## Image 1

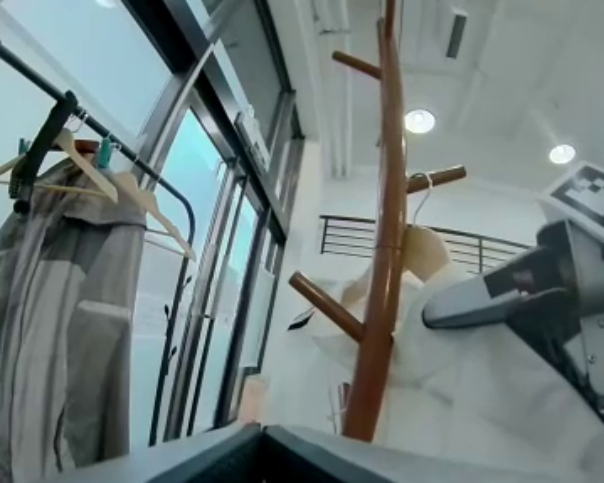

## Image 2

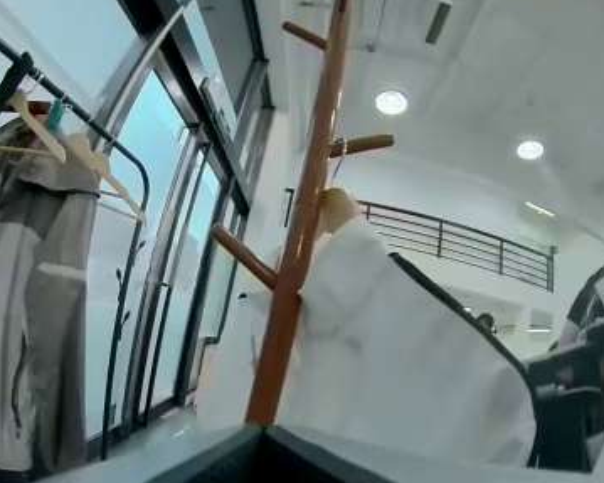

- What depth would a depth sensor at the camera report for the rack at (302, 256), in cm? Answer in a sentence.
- Along the camera's viewing axis, the rack at (302, 256) is 26 cm out.
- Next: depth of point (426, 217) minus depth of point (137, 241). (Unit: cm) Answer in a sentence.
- Point (426, 217) is more remote from the camera than point (137, 241) by 397 cm.
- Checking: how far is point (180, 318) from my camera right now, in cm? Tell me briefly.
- The camera's distance to point (180, 318) comes out to 200 cm.
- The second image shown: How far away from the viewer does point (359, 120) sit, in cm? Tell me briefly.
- The camera is separated from point (359, 120) by 501 cm.
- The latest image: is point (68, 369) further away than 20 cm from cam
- yes
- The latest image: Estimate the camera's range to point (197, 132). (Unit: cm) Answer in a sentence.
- From where the picture was taken, point (197, 132) is about 182 cm away.
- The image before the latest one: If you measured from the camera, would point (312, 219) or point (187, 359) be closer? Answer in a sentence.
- Point (312, 219) and point (187, 359) differ in depth, and the closer of them is point (187, 359).
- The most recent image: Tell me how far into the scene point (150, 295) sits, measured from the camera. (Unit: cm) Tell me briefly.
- From the lens, point (150, 295) is about 146 cm away.
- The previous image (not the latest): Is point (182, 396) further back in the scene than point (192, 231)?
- yes
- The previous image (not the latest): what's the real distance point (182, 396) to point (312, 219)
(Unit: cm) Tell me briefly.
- distance from point (182, 396) to point (312, 219) is roughly 332 cm
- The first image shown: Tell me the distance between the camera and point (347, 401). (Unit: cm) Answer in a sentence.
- Relative to the camera, point (347, 401) sits at a depth of 21 cm.
